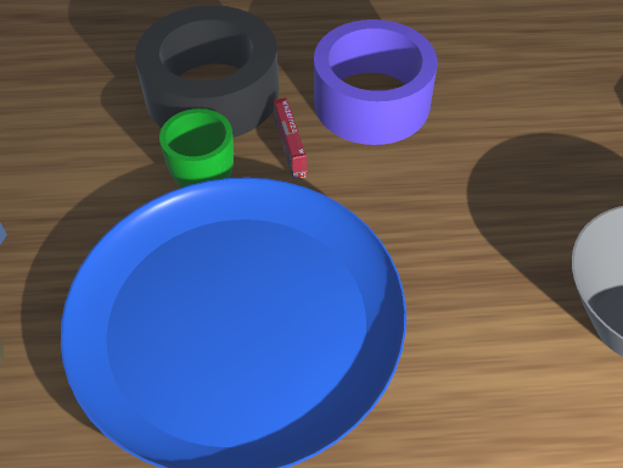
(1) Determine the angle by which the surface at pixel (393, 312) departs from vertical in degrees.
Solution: 49°
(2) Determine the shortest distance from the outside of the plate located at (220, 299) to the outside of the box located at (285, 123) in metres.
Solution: 0.022 metres
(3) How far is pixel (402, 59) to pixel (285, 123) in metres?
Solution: 0.126 metres
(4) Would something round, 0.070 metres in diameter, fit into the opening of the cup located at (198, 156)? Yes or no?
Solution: no
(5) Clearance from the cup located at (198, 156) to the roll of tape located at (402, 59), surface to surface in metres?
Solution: 0.081 metres
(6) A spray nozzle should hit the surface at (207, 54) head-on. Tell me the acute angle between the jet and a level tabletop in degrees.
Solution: 0°
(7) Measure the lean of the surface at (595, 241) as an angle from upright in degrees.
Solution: 26°
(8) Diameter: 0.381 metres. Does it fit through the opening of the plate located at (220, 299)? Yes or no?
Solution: no
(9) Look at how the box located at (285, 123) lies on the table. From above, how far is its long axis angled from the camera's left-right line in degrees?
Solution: 76°
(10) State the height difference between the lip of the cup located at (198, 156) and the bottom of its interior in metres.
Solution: 0.035 metres
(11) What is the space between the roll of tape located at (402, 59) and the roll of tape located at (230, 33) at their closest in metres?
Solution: 0.031 metres
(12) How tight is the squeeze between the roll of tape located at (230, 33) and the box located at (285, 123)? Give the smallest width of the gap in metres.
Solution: 0.007 metres
